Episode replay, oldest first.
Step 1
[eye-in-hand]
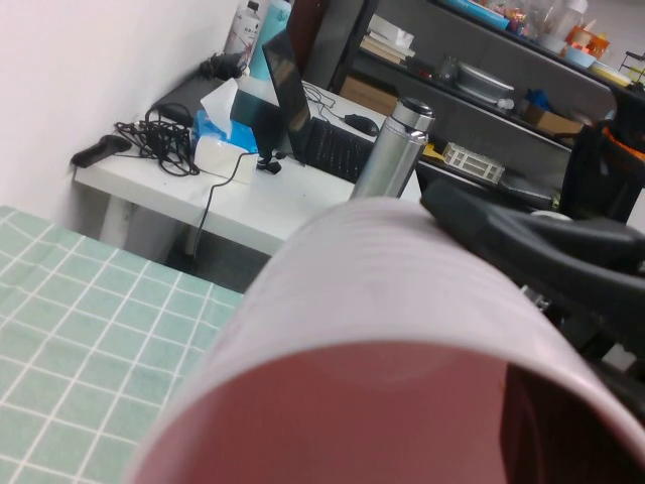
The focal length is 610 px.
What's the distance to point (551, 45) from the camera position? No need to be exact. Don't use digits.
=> two hundred fifty-two centimetres
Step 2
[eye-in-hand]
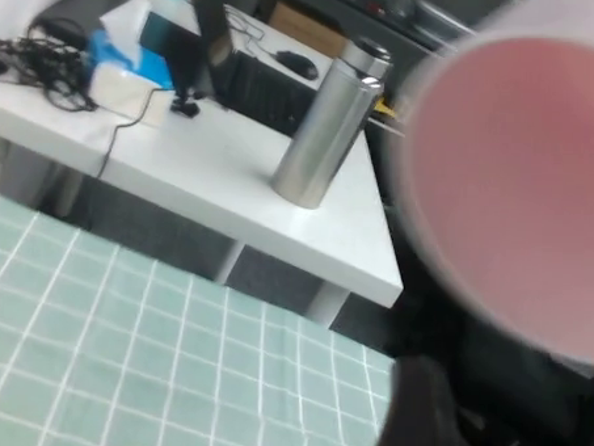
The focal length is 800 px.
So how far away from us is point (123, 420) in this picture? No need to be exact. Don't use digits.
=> sixty centimetres
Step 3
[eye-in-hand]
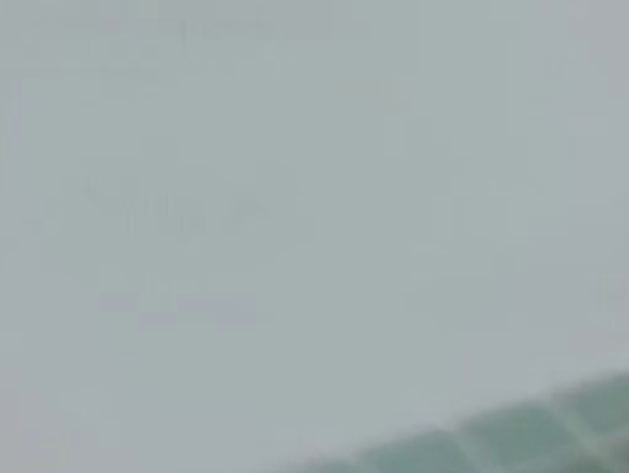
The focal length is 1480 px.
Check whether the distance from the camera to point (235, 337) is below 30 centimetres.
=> no
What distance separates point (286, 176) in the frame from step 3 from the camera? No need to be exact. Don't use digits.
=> fifty-eight centimetres
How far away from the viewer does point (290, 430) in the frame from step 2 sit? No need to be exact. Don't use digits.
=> sixty-eight centimetres
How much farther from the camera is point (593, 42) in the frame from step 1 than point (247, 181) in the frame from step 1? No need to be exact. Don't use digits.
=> one hundred forty-five centimetres
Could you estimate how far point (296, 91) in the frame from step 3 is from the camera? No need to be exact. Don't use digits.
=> fifty-six centimetres
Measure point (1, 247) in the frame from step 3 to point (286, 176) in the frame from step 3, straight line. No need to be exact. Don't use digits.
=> eleven centimetres
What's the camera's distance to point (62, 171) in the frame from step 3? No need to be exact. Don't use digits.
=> fifty-four centimetres
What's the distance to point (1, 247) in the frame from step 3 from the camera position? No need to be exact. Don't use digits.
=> fifty-four centimetres
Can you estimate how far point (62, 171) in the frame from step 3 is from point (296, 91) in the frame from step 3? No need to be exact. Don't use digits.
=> ten centimetres
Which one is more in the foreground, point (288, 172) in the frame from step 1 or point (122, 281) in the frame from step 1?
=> point (122, 281) in the frame from step 1
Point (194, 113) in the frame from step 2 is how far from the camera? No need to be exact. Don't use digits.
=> one hundred twenty-three centimetres
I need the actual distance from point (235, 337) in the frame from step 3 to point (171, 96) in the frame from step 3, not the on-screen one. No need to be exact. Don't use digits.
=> eleven centimetres
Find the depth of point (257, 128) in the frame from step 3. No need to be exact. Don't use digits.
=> fifty-seven centimetres
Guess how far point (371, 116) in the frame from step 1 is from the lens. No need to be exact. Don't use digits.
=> one hundred ninety-eight centimetres
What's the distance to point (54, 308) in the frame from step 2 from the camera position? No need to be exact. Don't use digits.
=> sixty-seven centimetres
